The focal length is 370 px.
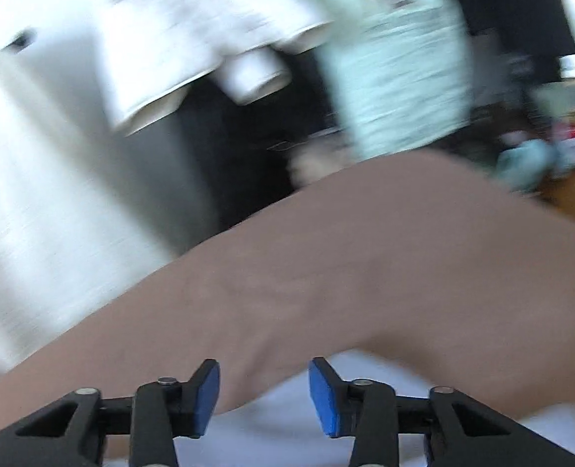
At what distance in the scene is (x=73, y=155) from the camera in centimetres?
69.3

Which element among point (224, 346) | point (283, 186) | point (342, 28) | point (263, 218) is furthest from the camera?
point (283, 186)

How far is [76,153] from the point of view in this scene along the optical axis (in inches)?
27.54

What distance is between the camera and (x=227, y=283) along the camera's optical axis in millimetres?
446

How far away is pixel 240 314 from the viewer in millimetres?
396

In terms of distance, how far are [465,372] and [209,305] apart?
0.289 m

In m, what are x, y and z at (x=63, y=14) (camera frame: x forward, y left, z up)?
(0.772, 0.599, 0.645)

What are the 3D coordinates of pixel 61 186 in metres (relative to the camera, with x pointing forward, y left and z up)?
(0.685, 0.472, 0.115)

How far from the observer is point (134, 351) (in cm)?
40.7

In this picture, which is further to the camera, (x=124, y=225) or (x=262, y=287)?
(x=124, y=225)

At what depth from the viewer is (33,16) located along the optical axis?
0.737m

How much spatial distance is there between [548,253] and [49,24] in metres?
1.187

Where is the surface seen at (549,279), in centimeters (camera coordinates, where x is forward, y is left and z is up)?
(27.7, -23.9, -3.3)

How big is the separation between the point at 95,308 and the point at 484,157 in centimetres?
119.3

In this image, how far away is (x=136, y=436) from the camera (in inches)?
2.44

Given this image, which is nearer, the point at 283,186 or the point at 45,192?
the point at 45,192

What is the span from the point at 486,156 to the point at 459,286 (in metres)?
0.958

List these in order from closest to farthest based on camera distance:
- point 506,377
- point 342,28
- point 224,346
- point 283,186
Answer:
1. point 506,377
2. point 224,346
3. point 342,28
4. point 283,186

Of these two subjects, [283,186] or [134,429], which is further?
[283,186]

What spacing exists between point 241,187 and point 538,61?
1073 millimetres

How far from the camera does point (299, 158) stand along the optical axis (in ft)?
3.037

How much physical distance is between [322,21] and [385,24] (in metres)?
0.146

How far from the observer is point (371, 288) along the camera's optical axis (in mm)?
357
